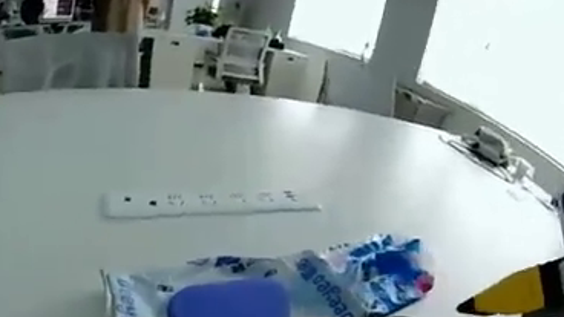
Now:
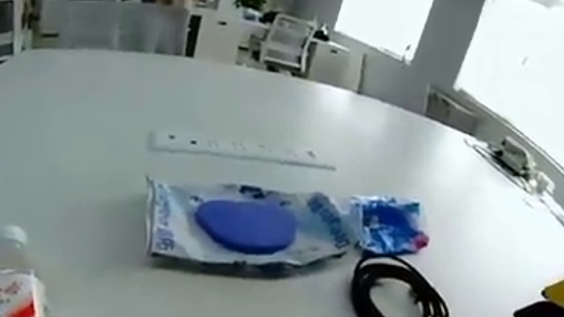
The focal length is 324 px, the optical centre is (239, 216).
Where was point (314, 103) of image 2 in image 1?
[284, 126]
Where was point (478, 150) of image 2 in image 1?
[455, 146]
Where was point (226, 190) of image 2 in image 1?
[198, 268]
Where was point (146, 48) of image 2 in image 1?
[98, 80]
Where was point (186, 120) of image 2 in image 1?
[143, 172]
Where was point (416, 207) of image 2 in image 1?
[415, 244]
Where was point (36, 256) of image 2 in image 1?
out of view
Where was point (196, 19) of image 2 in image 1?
[149, 41]
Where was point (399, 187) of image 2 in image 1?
[389, 215]
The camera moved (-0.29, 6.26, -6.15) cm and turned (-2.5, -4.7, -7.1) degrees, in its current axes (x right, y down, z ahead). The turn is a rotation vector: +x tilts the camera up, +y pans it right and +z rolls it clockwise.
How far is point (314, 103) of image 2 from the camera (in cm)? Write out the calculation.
Same point in image 1: (284, 126)
Lens distortion: too large to triangulate
Estimated depth ≈ 79.6 cm
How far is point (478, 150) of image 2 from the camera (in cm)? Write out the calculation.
Same point in image 1: (455, 146)
Lens distortion: too large to triangulate
Estimated depth ≈ 109.0 cm
